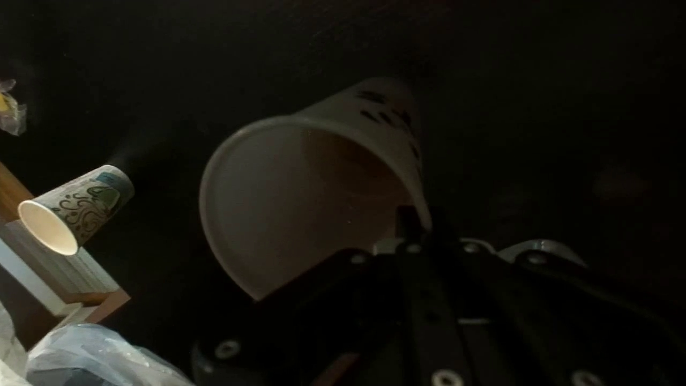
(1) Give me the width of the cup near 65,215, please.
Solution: 0.077 m
